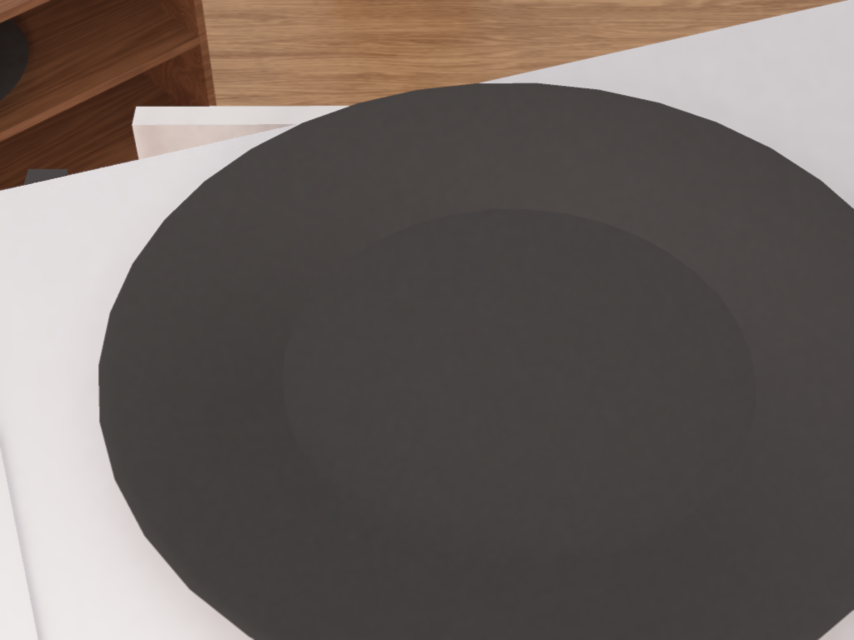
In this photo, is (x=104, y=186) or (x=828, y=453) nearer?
(x=828, y=453)

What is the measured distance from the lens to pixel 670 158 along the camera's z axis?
0.489 meters

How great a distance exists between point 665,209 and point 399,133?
9.3cm

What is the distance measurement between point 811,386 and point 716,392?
1.05 inches

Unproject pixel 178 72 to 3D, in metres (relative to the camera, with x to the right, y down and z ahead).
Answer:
(-0.307, -0.305, 1.824)

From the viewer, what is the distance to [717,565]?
1.253ft

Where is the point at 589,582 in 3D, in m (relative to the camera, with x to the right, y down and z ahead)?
(0.042, 0.068, 0.382)

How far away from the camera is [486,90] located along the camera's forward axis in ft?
1.672

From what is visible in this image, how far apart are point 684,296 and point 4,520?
0.211 meters

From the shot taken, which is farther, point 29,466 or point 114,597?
point 29,466

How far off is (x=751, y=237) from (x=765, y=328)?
0.116 feet

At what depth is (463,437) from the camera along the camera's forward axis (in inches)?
16.53

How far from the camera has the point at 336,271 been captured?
1.530ft

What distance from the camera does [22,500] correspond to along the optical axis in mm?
411

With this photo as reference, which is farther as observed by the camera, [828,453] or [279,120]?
[279,120]

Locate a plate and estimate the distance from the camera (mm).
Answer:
[496, 377], 435 mm

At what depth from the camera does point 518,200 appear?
1.598 ft

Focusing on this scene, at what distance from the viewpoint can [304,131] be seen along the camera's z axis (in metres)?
0.495
